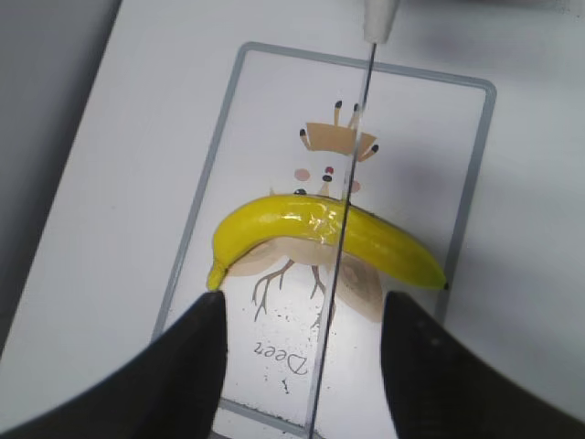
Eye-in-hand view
| the banana at pixel (x=307, y=217) lateral position vs fingertips | Right by 0.6 centimeters |
| TCP advance needed to reach the banana at pixel (x=307, y=217) | 21.0 centimeters |
